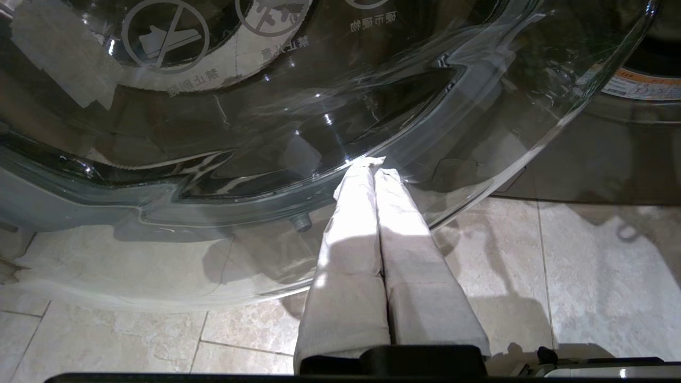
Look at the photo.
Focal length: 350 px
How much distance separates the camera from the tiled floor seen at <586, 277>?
27.5 inches
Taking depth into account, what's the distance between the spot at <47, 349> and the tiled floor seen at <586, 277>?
42.7 inches
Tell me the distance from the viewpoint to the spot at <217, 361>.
25.9 inches
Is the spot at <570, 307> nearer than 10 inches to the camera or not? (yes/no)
no
